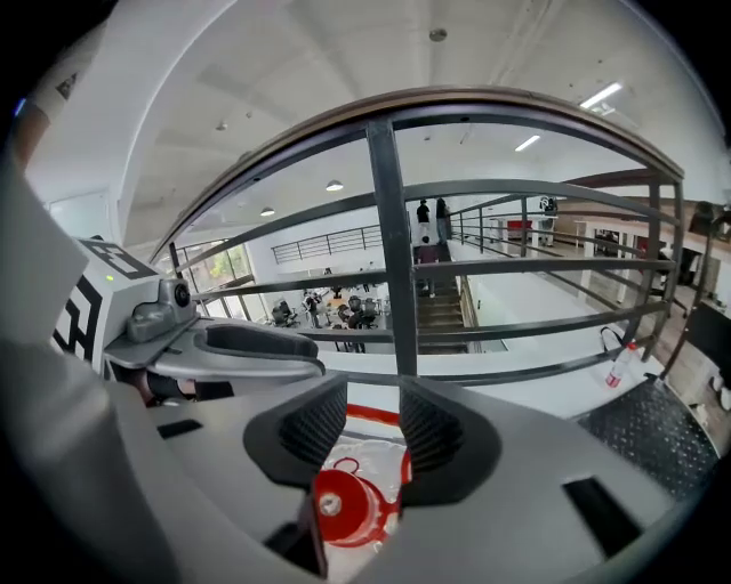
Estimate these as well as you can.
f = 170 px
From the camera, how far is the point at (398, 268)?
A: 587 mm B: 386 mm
B

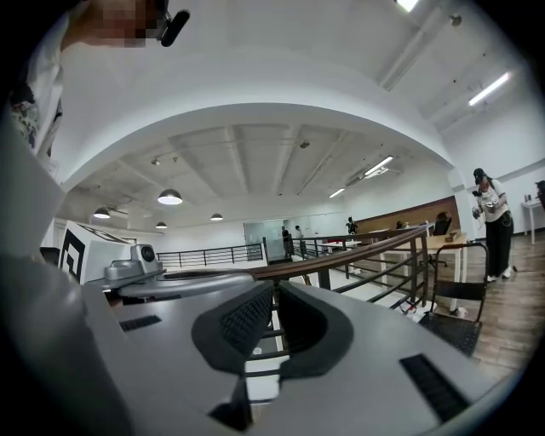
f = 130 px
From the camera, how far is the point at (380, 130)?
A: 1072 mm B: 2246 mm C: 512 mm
A

